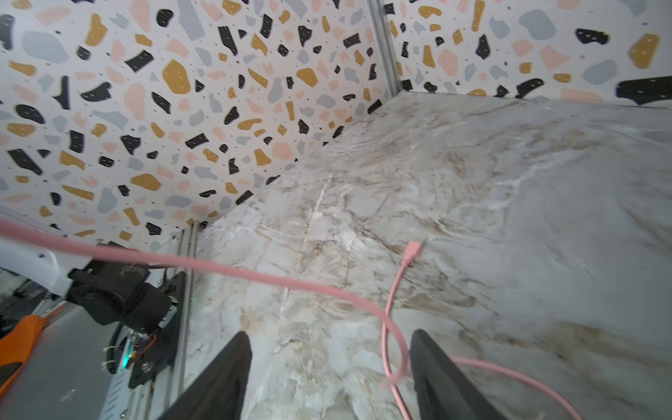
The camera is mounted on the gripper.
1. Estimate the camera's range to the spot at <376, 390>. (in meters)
The spot at <376, 390> has a depth from the camera of 0.221 meters.
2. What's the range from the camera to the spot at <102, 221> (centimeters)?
Seen from the camera, the spot at <102, 221> lies at a depth of 60.1 centimeters.
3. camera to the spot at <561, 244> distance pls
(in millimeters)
The camera sees the spot at <561, 244> at a depth of 242 millimeters.
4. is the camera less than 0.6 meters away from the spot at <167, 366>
Yes.
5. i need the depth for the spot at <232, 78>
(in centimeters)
The depth of the spot at <232, 78> is 60.0 centimeters.
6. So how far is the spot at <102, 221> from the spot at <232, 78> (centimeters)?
As the crow flies, the spot at <102, 221> to the spot at <232, 78> is 47.6 centimeters.
